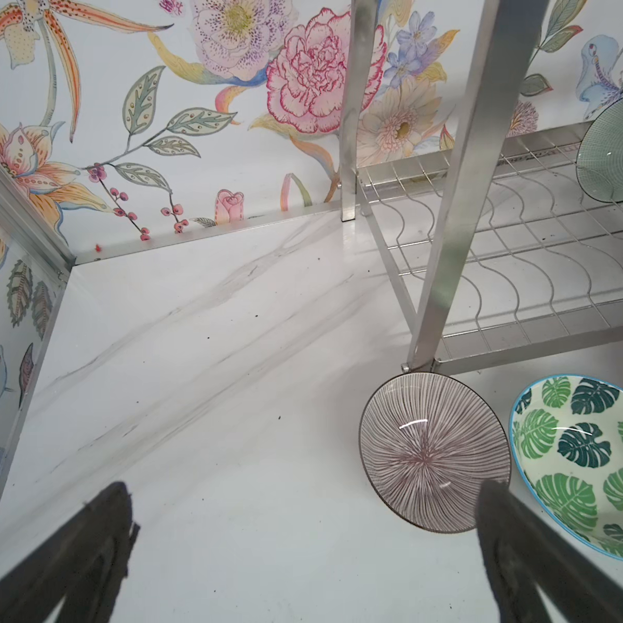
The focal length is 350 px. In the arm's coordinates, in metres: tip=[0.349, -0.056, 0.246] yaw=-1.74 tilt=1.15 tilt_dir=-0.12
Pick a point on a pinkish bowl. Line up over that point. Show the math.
Pinkish bowl: pixel (432, 453)
Where the gripper would land: (335, 570)
Offset right in the picture ≈ 0.090 m
Offset up in the picture ≈ 0.077 m
Picture right, in the arm's axes = (cos(yaw), sin(yaw)) = (cos(-1.74), sin(-1.74)) = (-0.168, -0.986)
Picture up, in the arm's axes = (-sin(yaw), cos(yaw)) = (0.986, -0.168)
Move = offset right × picture right + offset up × picture up = 0.090 × (-0.168, -0.986) + 0.077 × (0.986, -0.168) = (0.061, -0.102) m
Target = tip + move = (0.349, -0.056) + (0.061, -0.102) = (0.410, -0.158) m
Length of the move = √(0.061² + (-0.102)²) = 0.119 m
Already lined up (within 0.02 m)? 0.119 ≥ 0.02, so no
